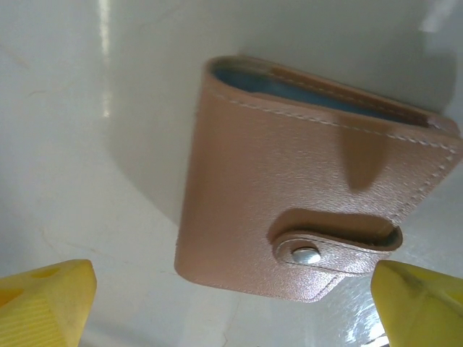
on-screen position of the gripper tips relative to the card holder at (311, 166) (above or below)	Below.
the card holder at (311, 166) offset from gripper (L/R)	Right 2.1 cm.
